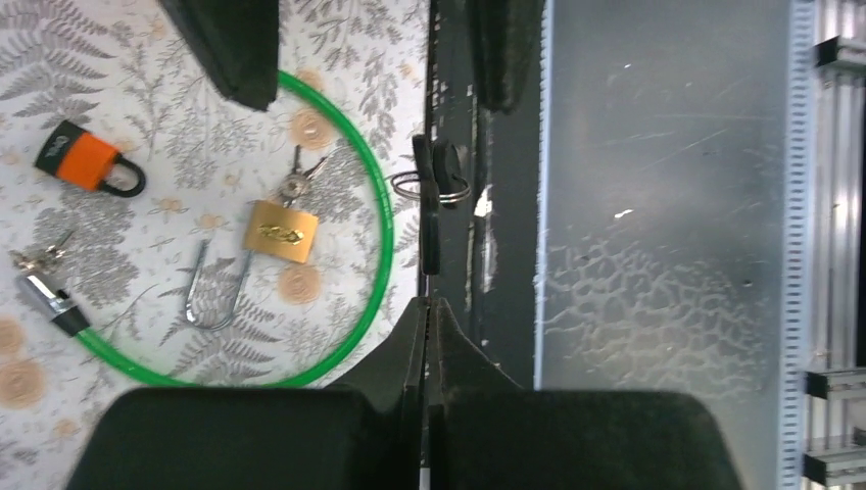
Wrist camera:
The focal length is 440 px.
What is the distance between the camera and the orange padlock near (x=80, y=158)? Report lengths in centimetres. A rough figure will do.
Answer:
Roughly 35 cm.
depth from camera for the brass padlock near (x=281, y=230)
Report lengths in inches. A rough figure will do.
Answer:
Roughly 16 in from the viewpoint.
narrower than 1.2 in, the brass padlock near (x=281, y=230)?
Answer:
No.
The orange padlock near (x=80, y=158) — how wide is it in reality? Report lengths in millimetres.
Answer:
About 42 mm, judging by the image.
